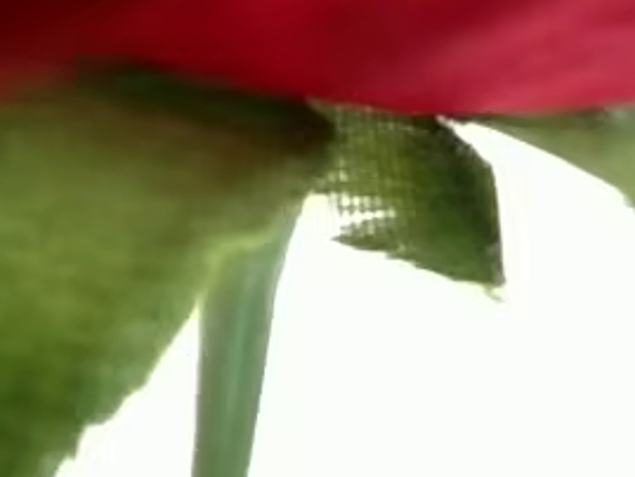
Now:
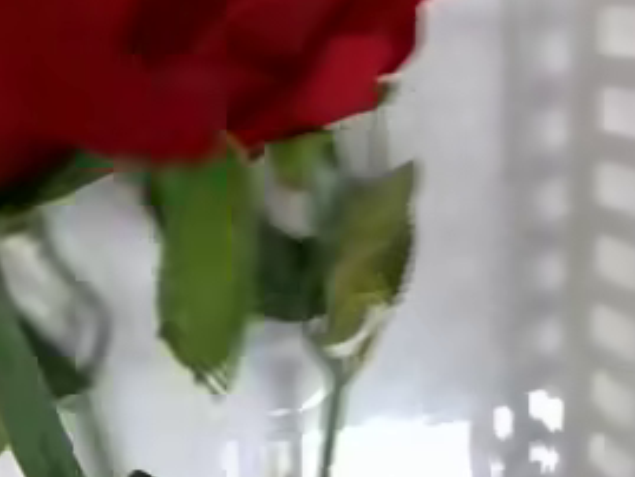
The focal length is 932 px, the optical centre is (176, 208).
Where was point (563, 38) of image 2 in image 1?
out of view
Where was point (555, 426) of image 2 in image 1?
out of view
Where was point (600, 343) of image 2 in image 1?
out of view
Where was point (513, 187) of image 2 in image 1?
out of view
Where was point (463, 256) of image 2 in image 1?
out of view
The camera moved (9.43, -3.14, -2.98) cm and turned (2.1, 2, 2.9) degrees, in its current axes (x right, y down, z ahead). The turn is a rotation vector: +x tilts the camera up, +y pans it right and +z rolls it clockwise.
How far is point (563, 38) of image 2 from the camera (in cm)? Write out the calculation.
Same point in image 1: out of view, so can't triangulate
Estimated depth ~ 30.2 cm
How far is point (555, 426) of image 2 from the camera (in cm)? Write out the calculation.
Same point in image 1: out of view, so can't triangulate
Estimated depth ~ 34.1 cm
